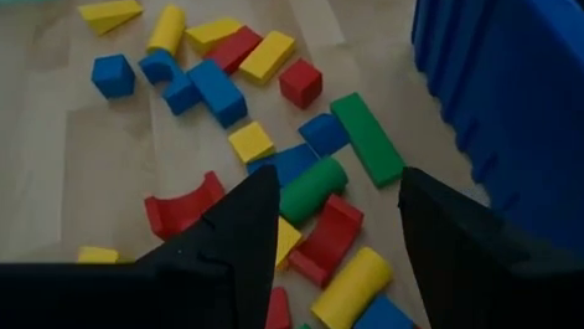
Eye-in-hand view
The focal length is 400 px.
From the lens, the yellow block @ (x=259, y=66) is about 16 inches away.
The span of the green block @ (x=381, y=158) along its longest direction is 4 inches.
